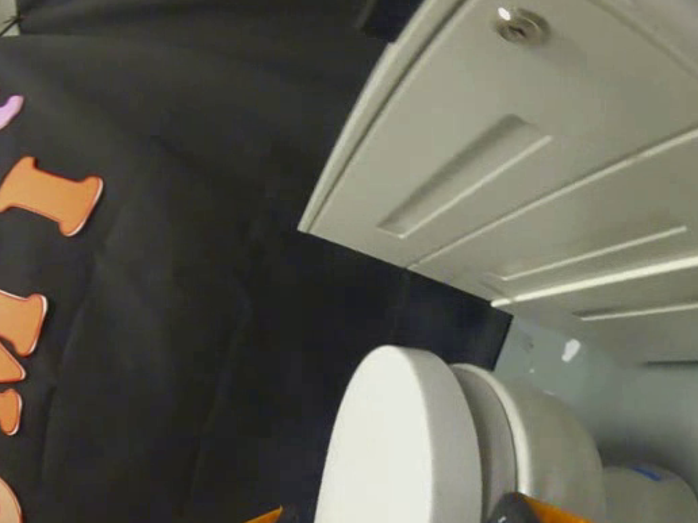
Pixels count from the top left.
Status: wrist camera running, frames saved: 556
Prompt: Is the point at <375, 95> less than 100 millimetres away from where the picture was taken? Yes or no?
Response: No

Prompt: Of the two, the white panelled door at <591, 197> and the point at <359, 338>, which is closest to the camera?
Response: The white panelled door at <591, 197>

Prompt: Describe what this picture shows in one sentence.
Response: An open pale panelled door with a lock hangs beside a black sheet with orange cut-out shapes on it, and rounded white objects sit near an opening at the lower right.

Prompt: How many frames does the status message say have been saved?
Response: 556 frames

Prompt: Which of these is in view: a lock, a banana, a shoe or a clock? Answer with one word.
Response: Lock

Prompt: In the actual world, the white panelled door at <591, 197> is how far from the point at <375, 95>?
Response: About 160 millimetres

Prompt: Could you check if the point at <687, 289> is closer to the camera than 500 millimetres? Yes or no?
Response: Yes

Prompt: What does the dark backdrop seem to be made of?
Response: It seems to be made of black fabric or a similar thin sheet.

